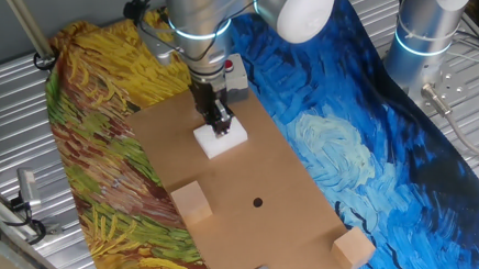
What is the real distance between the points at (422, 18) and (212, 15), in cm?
44.8
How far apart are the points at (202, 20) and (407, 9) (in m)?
0.458
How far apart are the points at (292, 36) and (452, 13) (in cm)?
39.3
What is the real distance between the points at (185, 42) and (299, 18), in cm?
20.4
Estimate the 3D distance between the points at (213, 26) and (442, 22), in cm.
47.2
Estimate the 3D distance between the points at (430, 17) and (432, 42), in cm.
7.0
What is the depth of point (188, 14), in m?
0.773
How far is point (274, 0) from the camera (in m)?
0.757
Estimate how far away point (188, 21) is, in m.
0.785
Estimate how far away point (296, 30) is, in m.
0.765
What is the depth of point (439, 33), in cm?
103.4
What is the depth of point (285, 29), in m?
0.762
